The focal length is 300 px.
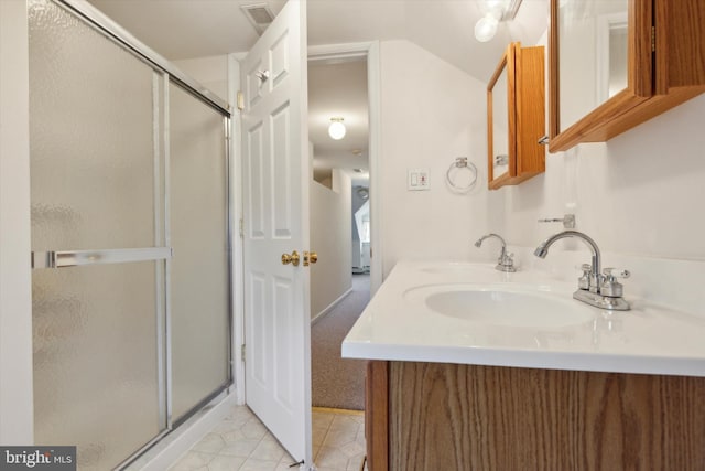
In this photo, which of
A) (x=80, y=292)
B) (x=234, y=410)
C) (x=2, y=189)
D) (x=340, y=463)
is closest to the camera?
(x=2, y=189)

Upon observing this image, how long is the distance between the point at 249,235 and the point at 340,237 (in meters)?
3.15

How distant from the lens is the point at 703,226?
56 cm

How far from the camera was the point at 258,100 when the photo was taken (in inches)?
60.2

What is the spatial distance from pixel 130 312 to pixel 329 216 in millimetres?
3120

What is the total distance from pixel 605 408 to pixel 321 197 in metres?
3.62

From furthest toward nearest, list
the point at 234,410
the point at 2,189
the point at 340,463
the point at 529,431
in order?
the point at 234,410
the point at 340,463
the point at 2,189
the point at 529,431

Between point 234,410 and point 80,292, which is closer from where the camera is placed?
point 80,292

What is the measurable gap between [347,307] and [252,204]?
9.46 ft

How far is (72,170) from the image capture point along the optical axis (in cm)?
103

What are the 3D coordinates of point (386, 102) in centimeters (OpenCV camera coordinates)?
(19, -76, 170)

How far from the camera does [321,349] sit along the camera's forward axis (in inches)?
101

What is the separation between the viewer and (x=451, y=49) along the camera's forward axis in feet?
5.08

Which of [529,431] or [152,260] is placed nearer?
[529,431]

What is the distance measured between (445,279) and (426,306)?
38 centimetres

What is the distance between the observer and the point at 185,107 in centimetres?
152

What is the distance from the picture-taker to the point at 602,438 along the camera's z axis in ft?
1.36

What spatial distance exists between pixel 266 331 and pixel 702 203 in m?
1.54

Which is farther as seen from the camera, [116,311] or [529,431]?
[116,311]

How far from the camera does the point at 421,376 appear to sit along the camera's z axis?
45cm

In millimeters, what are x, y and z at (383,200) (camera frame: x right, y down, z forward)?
(178, -200, 1692)

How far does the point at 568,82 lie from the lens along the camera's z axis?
854 mm

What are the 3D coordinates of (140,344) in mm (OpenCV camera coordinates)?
(-901, 463, 1268)
